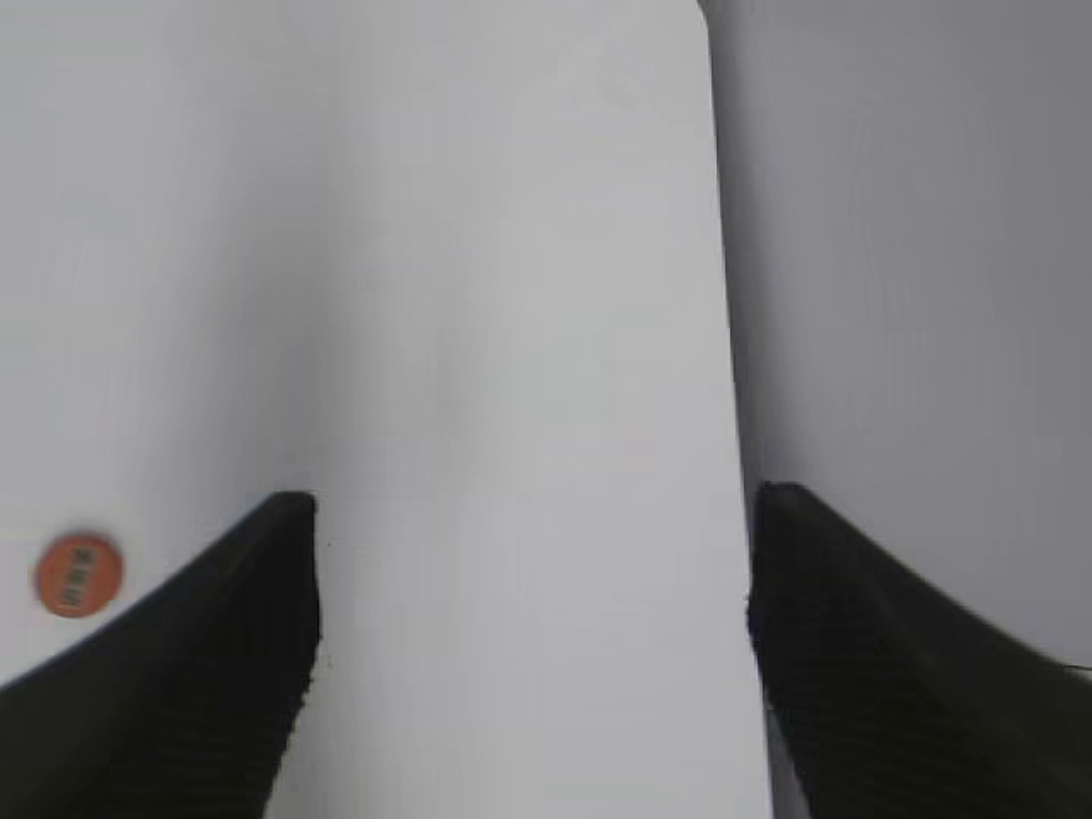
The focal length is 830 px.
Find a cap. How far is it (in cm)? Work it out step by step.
Location: (77, 575)
Edge pixels: (78, 531), (78, 618)
Size in the image = 618 - 531 = 87 px
Physical size ≈ 3.1 cm
Depth = focal length · physical size / size in the image = 830 · 3.1 / 87 = 29.6 cm
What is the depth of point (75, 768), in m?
0.061
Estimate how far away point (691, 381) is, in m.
0.415
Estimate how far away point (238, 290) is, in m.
0.339
